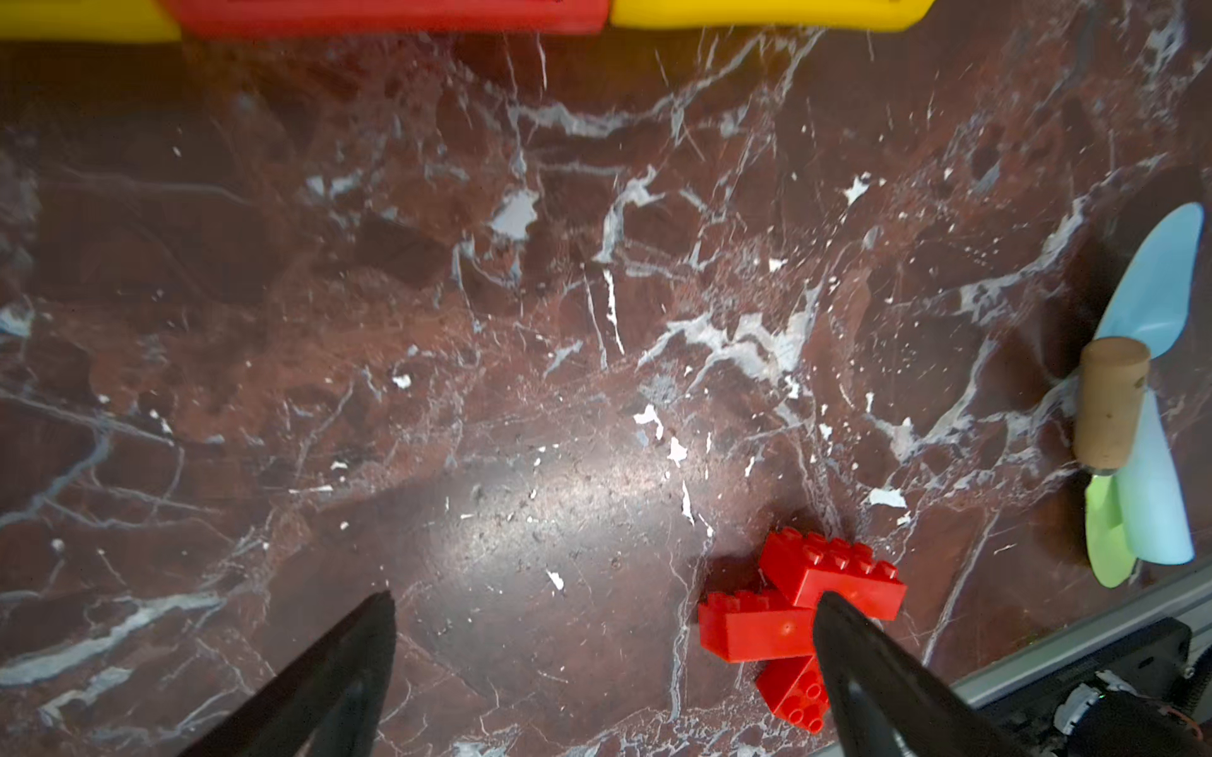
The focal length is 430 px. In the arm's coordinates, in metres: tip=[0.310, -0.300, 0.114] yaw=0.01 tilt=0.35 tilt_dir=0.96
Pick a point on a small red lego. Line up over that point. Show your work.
Small red lego: pixel (789, 682)
Going straight down, the gripper lands at: (551, 453)
Offset right in the image ≈ 0.126 m
Offset up in the image ≈ -0.129 m
Image right, in the arm's axes = (cos(yaw), sin(yaw)) = (cos(0.01), sin(0.01)) = (1.000, 0.010)
Image up, in the arm's axes = (-sin(yaw), cos(yaw)) = (-0.010, 1.000)
Move = offset right * image right + offset up * image up = 0.126 * (1.000, 0.010) + (-0.129) * (-0.010, 1.000) = (0.127, -0.128) m
Goal = tip + move = (0.310, -0.300) + (0.127, -0.128) = (0.437, -0.428) m
Distance to move = sqrt(0.127^2 + (-0.128)^2) = 0.180 m
Lined up before moving (within 0.02 m)? 0.180 >= 0.02, so no
